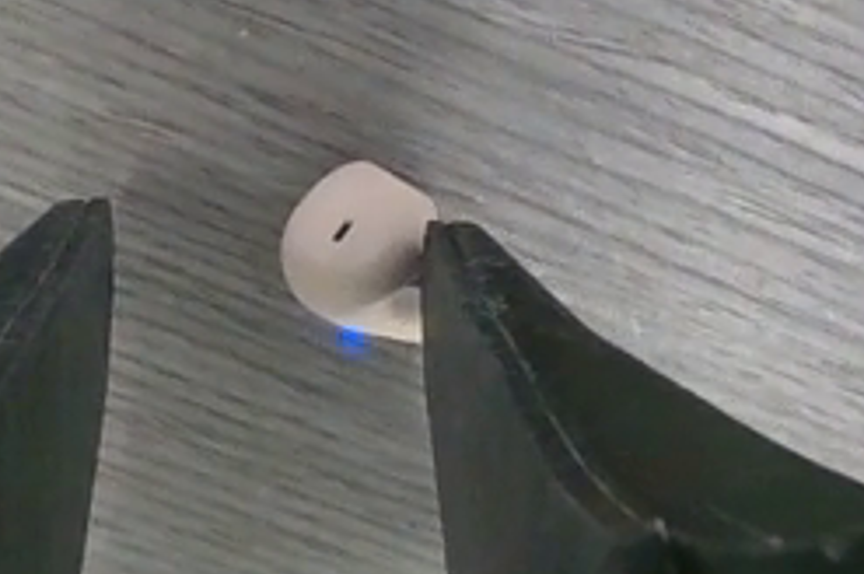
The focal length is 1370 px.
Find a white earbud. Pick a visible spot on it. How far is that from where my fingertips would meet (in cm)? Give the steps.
Where the fingertips would meet: at (259, 258), depth ≈ 14.9 cm
White earbud: at (351, 246), depth ≈ 15.5 cm
Forward = object depth − fingertip depth = 15.5 − 14.9 = 0.6 cm
Right of the fingertips ≈ 1.0 cm
Down from the fingertips ≈ -0.1 cm
Straight-line distance = √(forward² + right² + down²) = √(0.6² + 1.0² + (-0.1)²) = 1.2 cm
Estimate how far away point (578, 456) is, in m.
0.082
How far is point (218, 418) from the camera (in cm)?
16.0
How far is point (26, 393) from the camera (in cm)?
10.0
